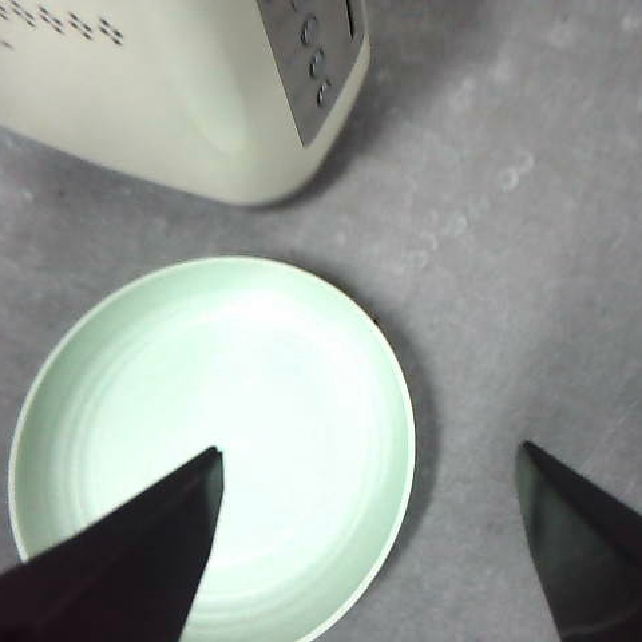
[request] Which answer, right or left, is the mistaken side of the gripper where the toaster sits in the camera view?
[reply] Right.
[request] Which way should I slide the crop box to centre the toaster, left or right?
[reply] Left.
